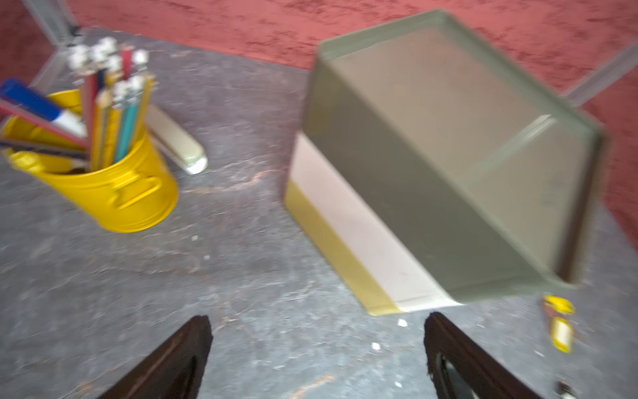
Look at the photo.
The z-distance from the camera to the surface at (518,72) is 8.9 in.
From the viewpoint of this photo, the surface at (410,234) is 6.6 in away.
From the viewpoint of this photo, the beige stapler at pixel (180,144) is 11.6 in away.
